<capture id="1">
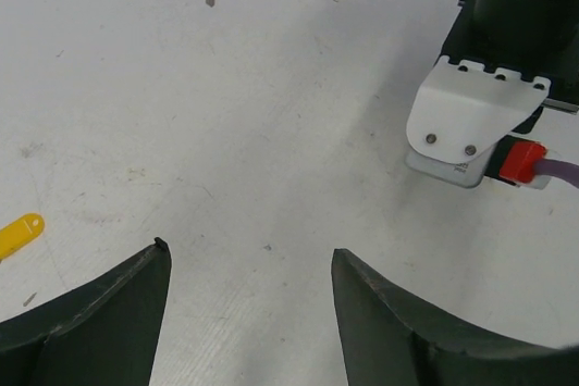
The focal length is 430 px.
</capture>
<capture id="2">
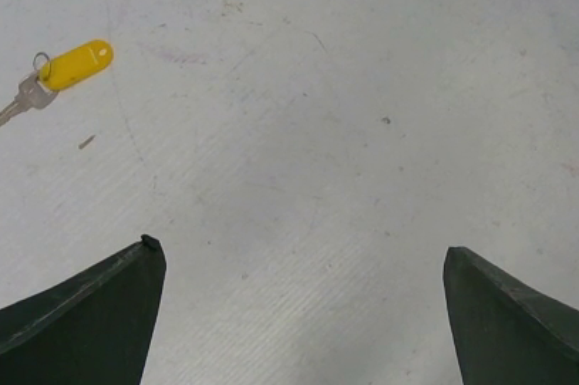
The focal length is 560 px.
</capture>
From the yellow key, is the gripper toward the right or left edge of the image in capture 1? right
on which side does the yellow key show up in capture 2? left
